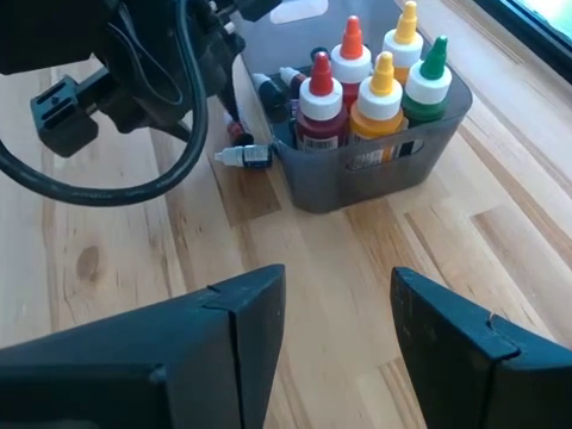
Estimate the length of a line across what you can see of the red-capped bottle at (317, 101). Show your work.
True size ≈ 2.6 cm
Edges: (299, 101), (342, 101)
Size in the image = 342 − 299 = 43 px
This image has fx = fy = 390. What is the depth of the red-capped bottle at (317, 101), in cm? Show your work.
Depth = focal length × true size ÷ size in the image = 390 × 2.6 ÷ 43 = 23.6 cm
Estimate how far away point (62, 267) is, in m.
0.290
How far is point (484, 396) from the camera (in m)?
0.061
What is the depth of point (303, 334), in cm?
26.0
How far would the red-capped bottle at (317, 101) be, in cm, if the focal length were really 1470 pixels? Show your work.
Depth = focal length × true size ÷ size in the image = 1470 × 2.6 ÷ 43 = 88.9 cm
